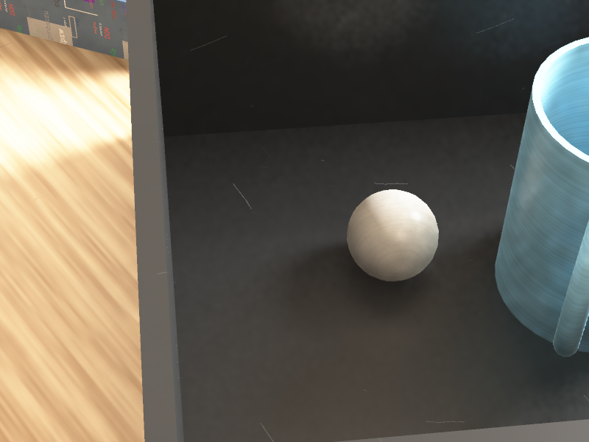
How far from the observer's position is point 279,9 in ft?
1.87

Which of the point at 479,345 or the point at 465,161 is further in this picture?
the point at 465,161

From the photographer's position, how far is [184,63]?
588 mm

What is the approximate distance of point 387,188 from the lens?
1.972 ft

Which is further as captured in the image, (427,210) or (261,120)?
(261,120)

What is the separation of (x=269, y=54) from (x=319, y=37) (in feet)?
0.08

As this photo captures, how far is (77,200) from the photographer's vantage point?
596 millimetres

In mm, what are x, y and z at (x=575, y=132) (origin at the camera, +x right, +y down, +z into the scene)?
(121, -38, 550)

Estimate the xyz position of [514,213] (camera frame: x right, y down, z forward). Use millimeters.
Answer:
(91, -3, 525)

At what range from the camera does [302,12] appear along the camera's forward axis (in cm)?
57.4

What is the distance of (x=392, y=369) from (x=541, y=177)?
4.09 inches

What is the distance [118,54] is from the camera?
66.1 centimetres

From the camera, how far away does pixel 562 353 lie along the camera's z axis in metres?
0.49

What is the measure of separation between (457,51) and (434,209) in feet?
0.25

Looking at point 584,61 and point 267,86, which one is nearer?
point 584,61

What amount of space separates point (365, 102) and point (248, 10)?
0.08 m

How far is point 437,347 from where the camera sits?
539 millimetres
